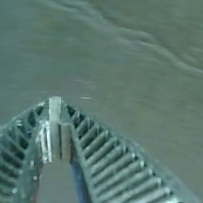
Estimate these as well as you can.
camera depth of the spot at [66, 17] ... 22.1 cm
the spot at [87, 189] depth from viewpoint ... 9.5 cm
closer: the spot at [120, 189] or the spot at [200, 109] ... the spot at [120, 189]
the spot at [91, 34] or the spot at [179, 158] farther away ... the spot at [179, 158]
